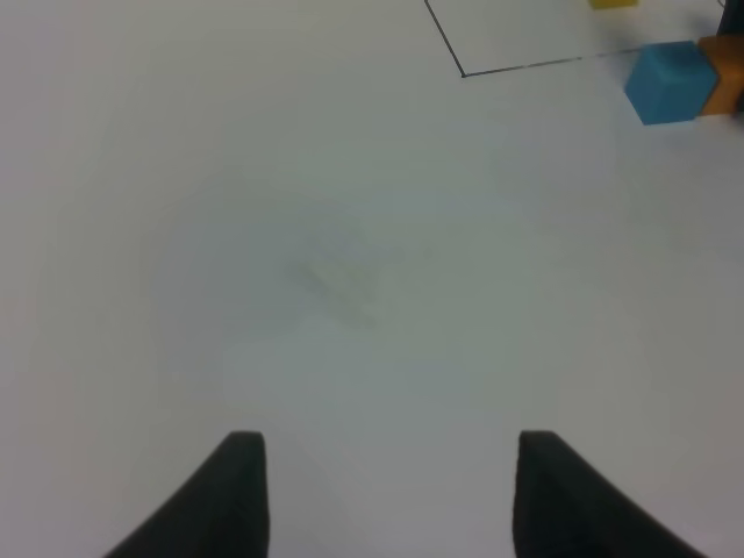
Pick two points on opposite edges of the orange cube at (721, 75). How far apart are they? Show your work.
Physical span: about 5.4 cm
Opposite edges: (721, 36), (721, 113)
Span in the image = 113 - 36 = 77 px
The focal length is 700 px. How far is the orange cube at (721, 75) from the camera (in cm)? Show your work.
Depth = focal length * physical span / span in the image = 700 * 5.4 / 77 = 49.1 cm
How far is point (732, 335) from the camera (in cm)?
41.1
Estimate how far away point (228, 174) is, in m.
0.472
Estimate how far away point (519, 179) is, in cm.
47.4
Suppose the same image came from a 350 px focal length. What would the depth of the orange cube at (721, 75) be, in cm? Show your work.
Depth = focal length * physical span / span in the image = 350 * 5.4 / 77 = 24.5 cm
